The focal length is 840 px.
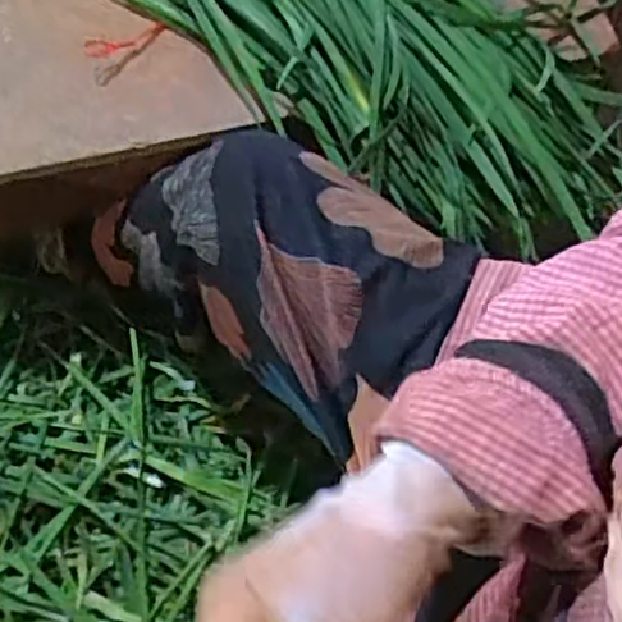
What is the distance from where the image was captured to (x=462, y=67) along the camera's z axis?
2.025ft

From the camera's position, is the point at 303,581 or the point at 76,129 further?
the point at 76,129

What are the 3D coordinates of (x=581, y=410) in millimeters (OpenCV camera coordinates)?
(105, 38, 331)

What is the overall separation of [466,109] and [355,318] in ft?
0.73

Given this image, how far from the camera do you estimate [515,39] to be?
65.1 cm

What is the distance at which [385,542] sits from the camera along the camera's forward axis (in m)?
0.29

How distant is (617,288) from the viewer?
35.3 centimetres

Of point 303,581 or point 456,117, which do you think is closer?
point 303,581

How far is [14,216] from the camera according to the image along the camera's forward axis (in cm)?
72.5

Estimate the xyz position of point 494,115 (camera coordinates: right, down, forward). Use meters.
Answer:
(0.135, -0.144, 0.614)

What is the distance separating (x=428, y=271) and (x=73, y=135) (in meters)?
0.30

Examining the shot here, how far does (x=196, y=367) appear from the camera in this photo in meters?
0.77

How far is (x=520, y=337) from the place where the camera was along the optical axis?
0.35 m

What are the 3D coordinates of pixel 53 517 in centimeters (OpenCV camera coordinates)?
(-21.3, 17.0, 70.3)

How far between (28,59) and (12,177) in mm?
100

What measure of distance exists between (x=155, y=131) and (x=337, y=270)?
0.23 m

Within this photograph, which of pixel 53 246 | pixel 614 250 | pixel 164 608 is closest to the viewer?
pixel 614 250

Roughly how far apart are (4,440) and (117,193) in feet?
0.75

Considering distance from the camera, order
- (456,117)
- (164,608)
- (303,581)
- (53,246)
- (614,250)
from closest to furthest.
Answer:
(303,581)
(614,250)
(456,117)
(164,608)
(53,246)

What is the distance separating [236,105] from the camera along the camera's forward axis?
63.3 cm

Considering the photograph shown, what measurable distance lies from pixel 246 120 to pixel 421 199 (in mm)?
145

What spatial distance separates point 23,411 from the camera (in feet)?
2.34

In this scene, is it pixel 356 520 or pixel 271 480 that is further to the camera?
pixel 271 480
